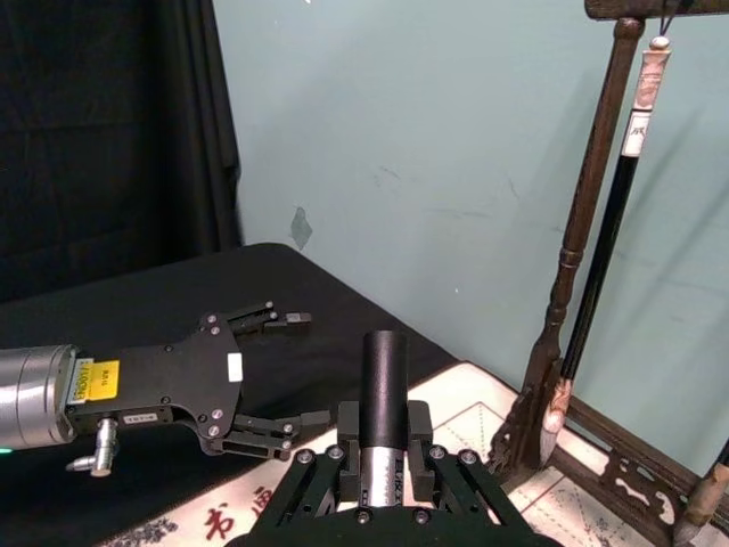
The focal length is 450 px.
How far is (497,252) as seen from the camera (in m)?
0.436

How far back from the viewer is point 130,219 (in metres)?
0.915

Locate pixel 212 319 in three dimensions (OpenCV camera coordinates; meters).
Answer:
(-0.098, 0.030, 0.293)

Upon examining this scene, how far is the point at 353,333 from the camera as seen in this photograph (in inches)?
21.35

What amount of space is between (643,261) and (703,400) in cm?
10.8

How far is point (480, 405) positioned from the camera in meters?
0.433

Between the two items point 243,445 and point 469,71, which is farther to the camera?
point 469,71

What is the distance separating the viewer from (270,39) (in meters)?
0.663

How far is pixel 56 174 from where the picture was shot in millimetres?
811

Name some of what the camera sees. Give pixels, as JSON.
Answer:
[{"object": "water-based marker", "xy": [385, 375]}]

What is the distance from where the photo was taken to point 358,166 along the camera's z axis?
57.7 cm

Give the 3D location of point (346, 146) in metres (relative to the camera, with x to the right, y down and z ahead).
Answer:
(-0.019, -0.166, 0.585)

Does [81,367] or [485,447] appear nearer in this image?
[81,367]

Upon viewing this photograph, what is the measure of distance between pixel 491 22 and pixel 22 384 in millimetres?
421

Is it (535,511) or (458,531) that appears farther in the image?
(535,511)

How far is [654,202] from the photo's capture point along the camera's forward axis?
1.025 ft

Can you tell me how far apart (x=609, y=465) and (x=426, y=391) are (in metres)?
0.193

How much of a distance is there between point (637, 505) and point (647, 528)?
0.040 feet
